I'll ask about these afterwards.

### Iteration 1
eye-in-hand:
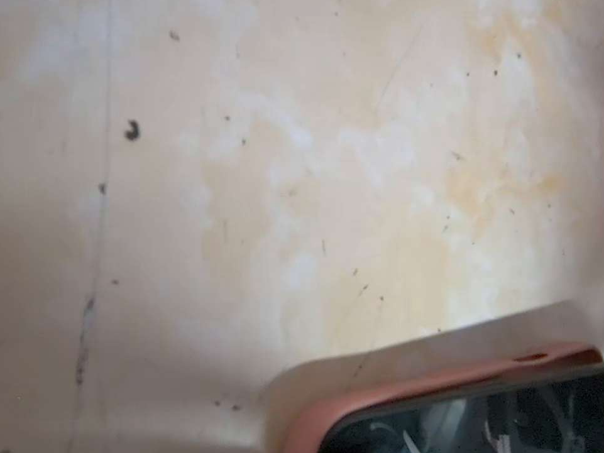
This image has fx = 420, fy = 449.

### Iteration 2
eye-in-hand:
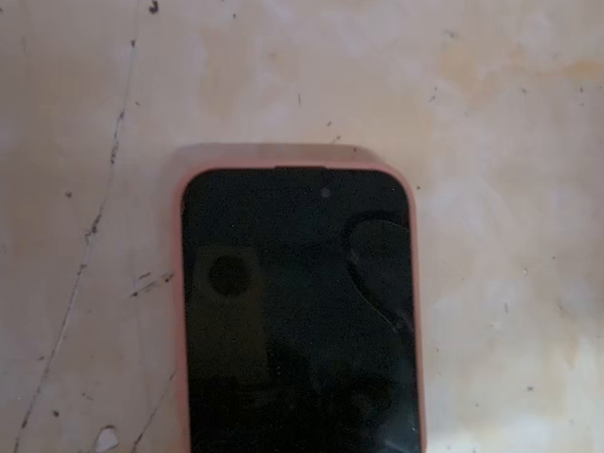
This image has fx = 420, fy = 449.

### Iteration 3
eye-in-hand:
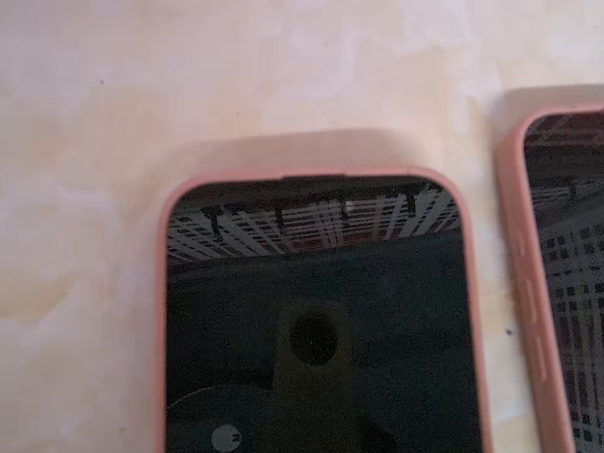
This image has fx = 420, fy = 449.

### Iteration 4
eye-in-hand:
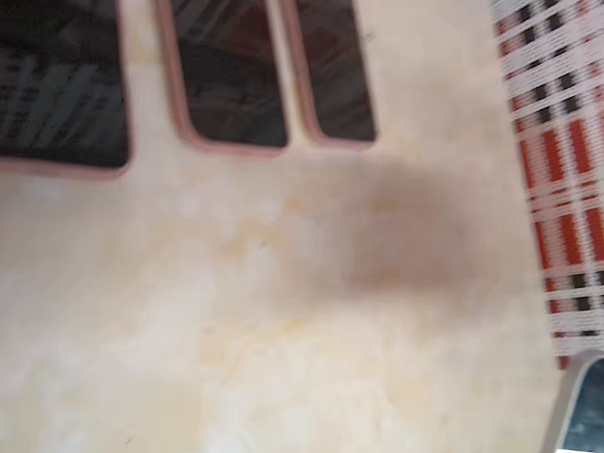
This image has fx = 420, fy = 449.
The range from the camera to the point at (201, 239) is 23 cm.
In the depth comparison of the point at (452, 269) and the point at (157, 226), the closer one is the point at (157, 226).
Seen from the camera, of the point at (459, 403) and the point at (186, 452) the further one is the point at (459, 403).
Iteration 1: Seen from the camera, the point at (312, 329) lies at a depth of 11 cm.
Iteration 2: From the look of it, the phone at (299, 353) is 13 cm from the camera.
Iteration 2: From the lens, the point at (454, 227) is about 15 cm away.
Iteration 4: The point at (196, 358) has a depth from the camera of 21 cm.
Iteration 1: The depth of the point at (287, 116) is 11 cm.
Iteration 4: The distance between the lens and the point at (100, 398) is 18 cm.
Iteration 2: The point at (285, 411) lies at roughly 12 cm from the camera.
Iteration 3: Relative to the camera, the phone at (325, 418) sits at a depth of 10 cm.
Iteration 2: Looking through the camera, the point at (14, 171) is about 13 cm away.
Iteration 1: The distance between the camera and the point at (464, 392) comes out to 10 cm.
